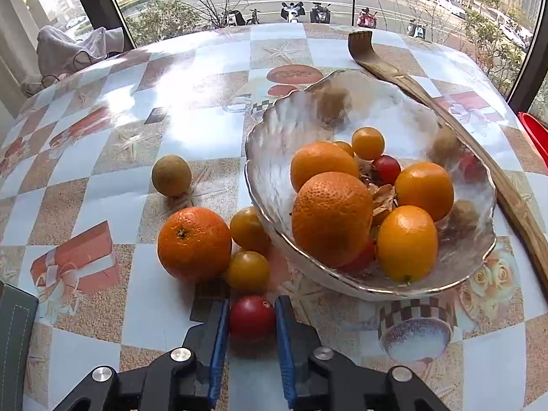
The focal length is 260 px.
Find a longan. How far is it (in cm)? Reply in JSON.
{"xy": [172, 175], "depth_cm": 15.0}
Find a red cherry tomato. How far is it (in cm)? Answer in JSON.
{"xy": [251, 317], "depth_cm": 10.9}
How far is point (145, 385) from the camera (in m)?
0.06
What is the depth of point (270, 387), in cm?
11.3
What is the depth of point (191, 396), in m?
0.06
